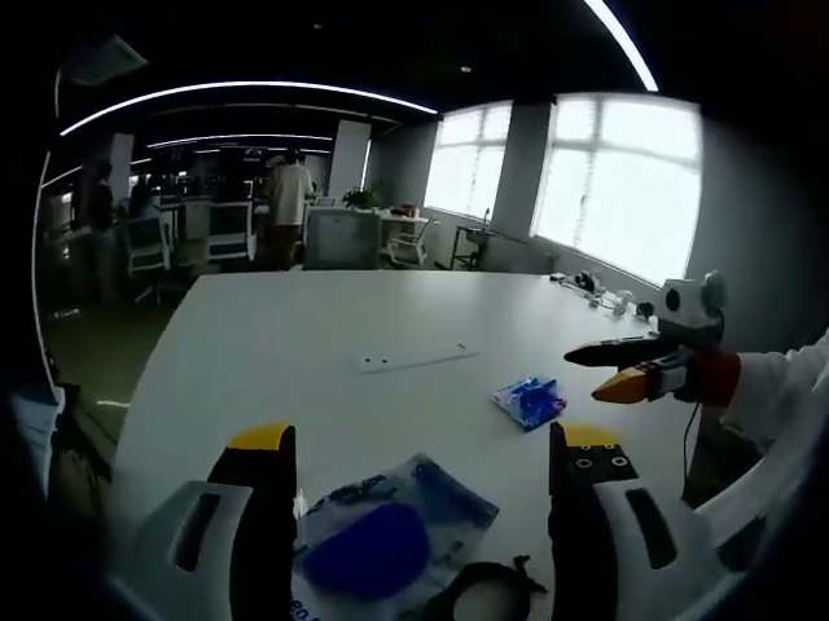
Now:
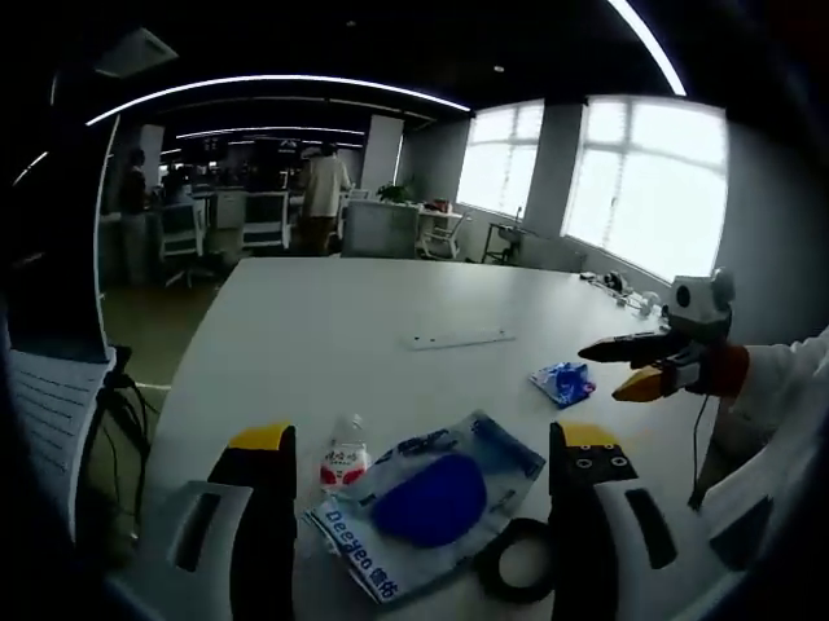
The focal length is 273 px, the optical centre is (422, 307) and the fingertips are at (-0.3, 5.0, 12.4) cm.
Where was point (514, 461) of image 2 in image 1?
[462, 510]
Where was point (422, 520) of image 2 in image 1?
[358, 574]
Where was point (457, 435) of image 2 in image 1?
[397, 481]
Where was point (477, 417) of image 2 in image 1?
[419, 461]
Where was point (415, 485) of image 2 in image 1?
[350, 537]
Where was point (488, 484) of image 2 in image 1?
[432, 535]
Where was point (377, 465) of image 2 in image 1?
[308, 515]
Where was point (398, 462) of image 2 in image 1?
[330, 512]
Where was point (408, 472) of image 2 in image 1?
[342, 523]
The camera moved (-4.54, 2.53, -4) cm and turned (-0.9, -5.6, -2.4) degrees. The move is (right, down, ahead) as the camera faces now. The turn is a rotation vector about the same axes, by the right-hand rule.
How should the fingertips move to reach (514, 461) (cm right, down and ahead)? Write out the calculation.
Match in image 1: (462, 510)
Lens distortion: too large to triangulate
Depth by eye ≈ 23.2 cm
Right of the camera ≈ 9.3 cm
Down from the camera ≈ 15.4 cm
Offset = (right, down, depth) - fingertips = (9.3, 15.4, 23.2) - (-0.3, 5.0, 12.4) = (9.6, 10.4, 10.8) cm
Between the fingers? no
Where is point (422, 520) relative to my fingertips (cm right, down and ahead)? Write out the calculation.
Match in image 1: (358, 574)
Lens distortion: too large to triangulate
Depth by eye ≈ 17.8 cm
Right of the camera ≈ 0.0 cm
Down from the camera ≈ 17.9 cm
Offset = (right, down, depth) - fingertips = (0.0, 17.9, 17.8) - (-0.3, 5.0, 12.4) = (0.3, 12.9, 5.4) cm
Between the fingers? no
